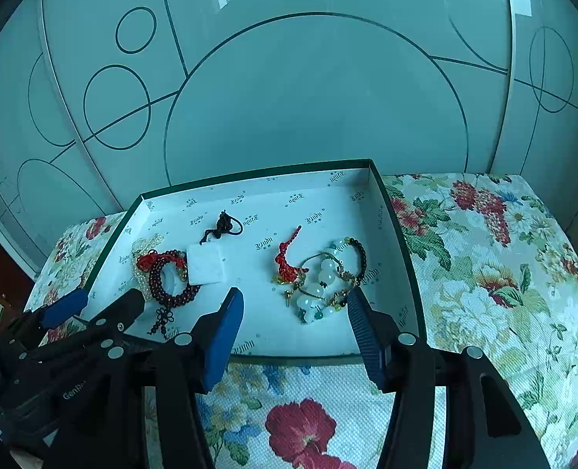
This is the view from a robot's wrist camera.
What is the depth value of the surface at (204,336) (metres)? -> 0.081 metres.
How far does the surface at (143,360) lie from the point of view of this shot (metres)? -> 0.069 metres.
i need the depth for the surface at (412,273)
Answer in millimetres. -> 154 millimetres.
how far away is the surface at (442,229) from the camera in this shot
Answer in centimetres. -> 21.5 centimetres.
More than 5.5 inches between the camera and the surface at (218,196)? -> Yes.
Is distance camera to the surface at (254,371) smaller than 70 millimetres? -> No.
